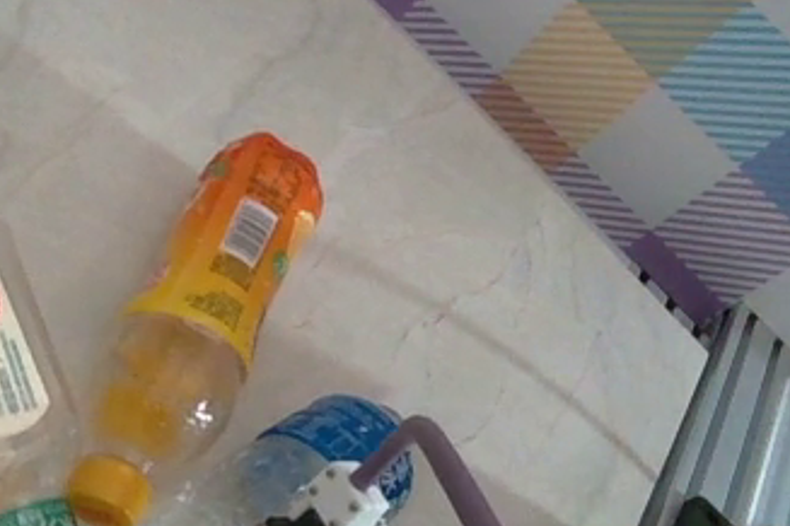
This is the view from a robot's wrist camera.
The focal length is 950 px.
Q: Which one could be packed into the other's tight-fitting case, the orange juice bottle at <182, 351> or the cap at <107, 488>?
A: The cap
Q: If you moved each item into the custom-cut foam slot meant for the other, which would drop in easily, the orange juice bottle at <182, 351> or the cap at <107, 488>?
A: The cap
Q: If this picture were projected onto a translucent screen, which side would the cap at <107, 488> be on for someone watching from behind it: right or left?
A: Right
